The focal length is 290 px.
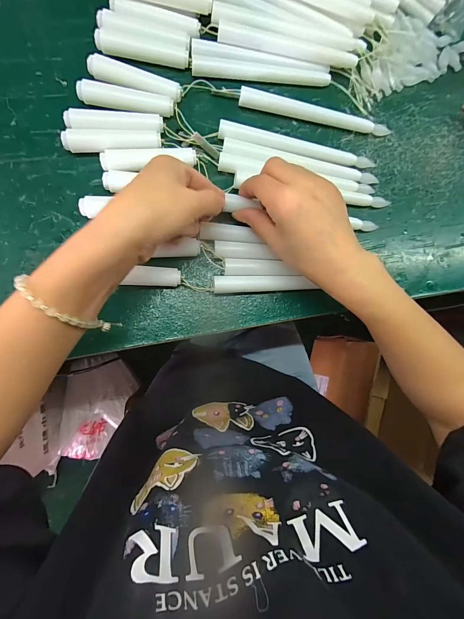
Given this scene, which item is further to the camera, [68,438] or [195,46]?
[68,438]

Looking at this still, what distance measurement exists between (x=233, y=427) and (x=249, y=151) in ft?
1.096

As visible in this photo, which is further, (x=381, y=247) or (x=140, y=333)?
(x=381, y=247)

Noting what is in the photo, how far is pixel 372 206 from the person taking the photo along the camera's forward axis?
1.025ft

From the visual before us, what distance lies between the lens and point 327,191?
0.764 ft

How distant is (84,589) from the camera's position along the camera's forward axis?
17.5 centimetres

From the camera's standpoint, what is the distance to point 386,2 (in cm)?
29.8

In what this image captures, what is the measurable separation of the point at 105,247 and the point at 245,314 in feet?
0.495

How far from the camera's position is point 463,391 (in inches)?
10.18

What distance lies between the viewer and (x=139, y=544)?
0.621ft

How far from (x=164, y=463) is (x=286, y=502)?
0.383 ft

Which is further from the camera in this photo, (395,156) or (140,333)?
(395,156)

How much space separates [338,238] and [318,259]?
22 mm

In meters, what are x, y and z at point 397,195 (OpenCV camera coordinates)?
(0.184, -0.127, 0.321)

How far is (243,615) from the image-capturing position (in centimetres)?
15.6

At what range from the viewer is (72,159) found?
0.279m

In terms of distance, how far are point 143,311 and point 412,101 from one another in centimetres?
38.3

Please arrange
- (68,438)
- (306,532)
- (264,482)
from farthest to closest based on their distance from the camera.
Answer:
(68,438) → (264,482) → (306,532)

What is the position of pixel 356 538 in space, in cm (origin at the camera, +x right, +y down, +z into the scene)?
(8.7, 16.0, 20.1)

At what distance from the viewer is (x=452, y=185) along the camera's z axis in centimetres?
33.2

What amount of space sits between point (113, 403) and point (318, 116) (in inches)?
34.51

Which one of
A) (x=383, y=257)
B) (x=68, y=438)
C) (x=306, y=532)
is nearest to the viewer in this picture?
(x=306, y=532)

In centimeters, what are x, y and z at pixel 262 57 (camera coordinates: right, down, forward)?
(3.1, -25.6, 29.4)
